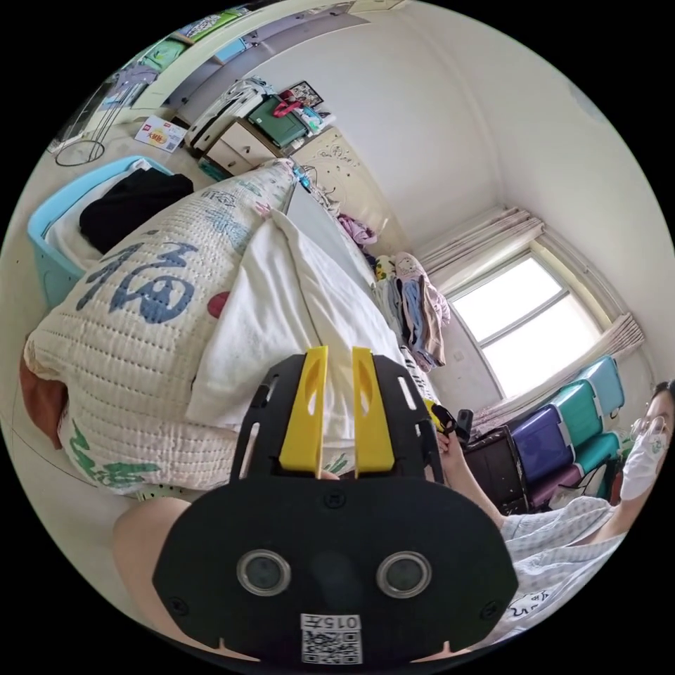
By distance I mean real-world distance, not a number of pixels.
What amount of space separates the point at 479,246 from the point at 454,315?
47.15 inches

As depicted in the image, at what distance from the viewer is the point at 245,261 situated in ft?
0.739

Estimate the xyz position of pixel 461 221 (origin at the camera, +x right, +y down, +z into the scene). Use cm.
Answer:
(209.1, -208.3, 260.8)

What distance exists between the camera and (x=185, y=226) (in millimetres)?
168

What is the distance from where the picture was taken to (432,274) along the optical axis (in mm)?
2589

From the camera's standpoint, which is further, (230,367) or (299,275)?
(299,275)

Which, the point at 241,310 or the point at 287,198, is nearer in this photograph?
the point at 241,310

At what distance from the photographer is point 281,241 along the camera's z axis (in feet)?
1.074

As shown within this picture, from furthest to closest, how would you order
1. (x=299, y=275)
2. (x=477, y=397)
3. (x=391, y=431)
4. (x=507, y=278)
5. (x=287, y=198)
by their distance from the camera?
(x=507, y=278)
(x=477, y=397)
(x=287, y=198)
(x=299, y=275)
(x=391, y=431)

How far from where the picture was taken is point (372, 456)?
0.063 metres

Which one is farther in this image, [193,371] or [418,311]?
[418,311]

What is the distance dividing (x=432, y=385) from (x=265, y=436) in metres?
2.211

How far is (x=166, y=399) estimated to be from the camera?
10.1 centimetres

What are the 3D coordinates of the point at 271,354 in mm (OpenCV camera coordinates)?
(-63, 9, 176)

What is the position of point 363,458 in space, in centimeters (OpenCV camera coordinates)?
(0.8, 4.1, 6.3)

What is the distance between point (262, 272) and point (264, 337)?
0.104 meters

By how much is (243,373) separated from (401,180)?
3121mm

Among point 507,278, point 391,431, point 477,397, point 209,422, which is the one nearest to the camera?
point 391,431

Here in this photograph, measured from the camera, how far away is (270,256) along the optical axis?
10.59 inches

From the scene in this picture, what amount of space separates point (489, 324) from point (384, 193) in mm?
2302

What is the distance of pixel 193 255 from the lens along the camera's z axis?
157 millimetres

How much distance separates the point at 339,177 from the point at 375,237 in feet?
3.015

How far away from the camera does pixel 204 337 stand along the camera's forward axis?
0.438 ft
